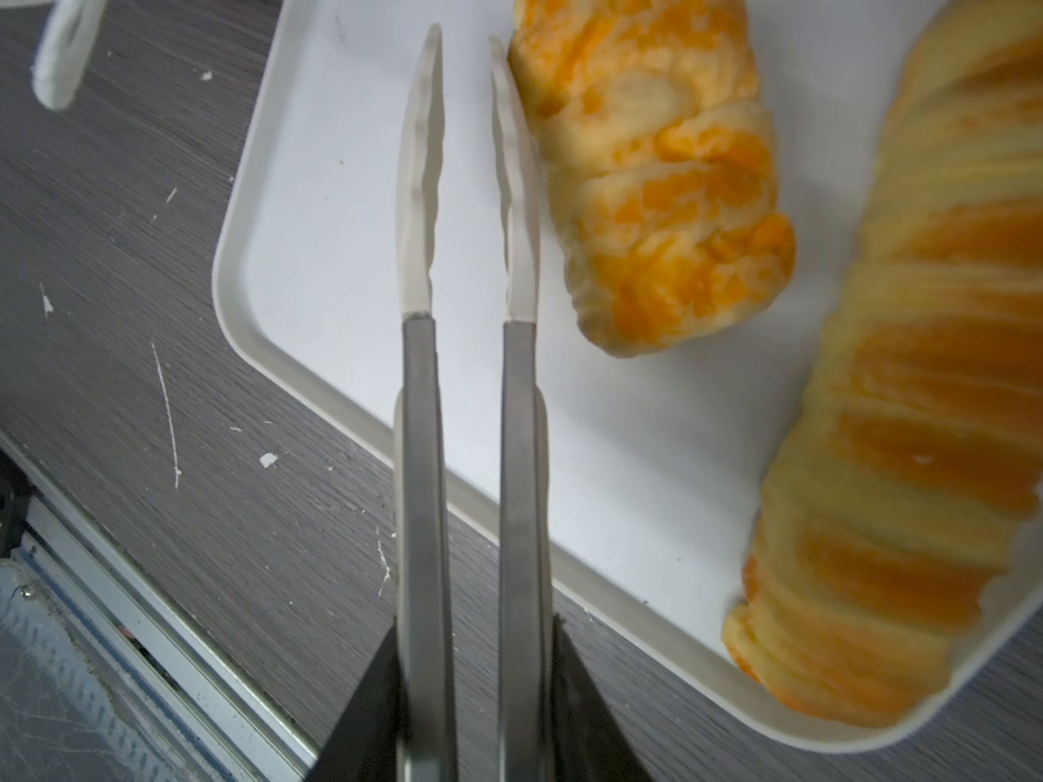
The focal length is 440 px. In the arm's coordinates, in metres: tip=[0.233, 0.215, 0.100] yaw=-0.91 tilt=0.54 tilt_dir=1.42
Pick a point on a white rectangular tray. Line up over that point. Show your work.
White rectangular tray: pixel (668, 427)
Where the gripper would land: (556, 513)
Gap right in the picture ≈ 0.040 m
Gap up in the picture ≈ 0.035 m
Picture right, in the arm's axes = (cos(yaw), sin(yaw)) = (cos(-0.91), sin(-0.91)) = (0.614, -0.790)
Picture up, in the arm's axes = (-sin(yaw), cos(yaw)) = (0.790, 0.614)
Move = gap right · picture right + gap up · picture up = 0.040 · (0.614, -0.790) + 0.035 · (0.790, 0.614) = (0.052, -0.010) m
New position = tip + move = (0.233, 0.215) + (0.052, -0.010) = (0.285, 0.205) m
Length of the move = √(0.052² + (-0.010)²) = 0.053 m
Lined up to begin with (within 0.02 m)? 0.053 ≥ 0.02, so no
